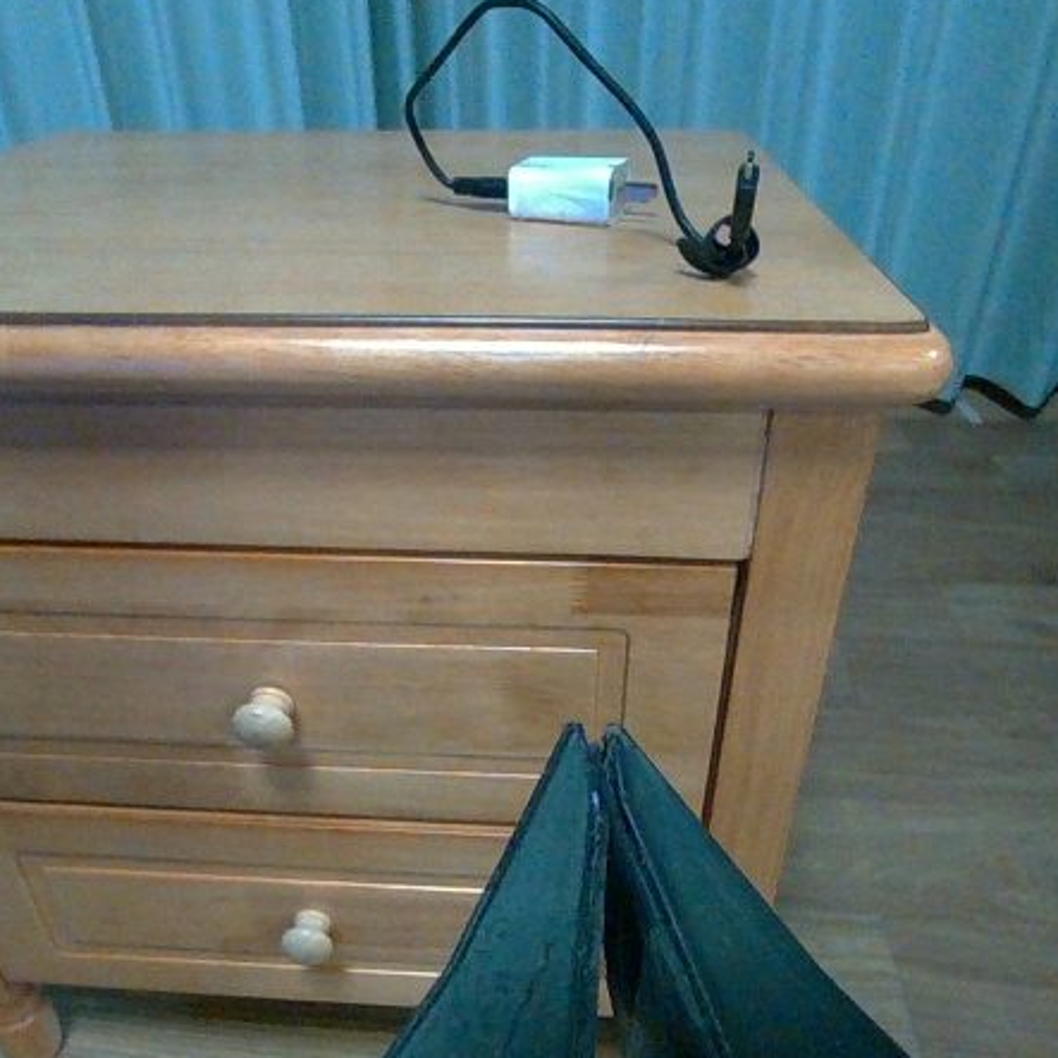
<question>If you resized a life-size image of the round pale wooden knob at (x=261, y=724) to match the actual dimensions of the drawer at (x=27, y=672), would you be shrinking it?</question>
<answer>no</answer>
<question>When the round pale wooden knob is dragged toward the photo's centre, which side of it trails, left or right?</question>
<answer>left</answer>
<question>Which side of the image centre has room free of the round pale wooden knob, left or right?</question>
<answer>right</answer>
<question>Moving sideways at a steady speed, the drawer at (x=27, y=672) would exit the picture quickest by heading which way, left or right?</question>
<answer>left</answer>
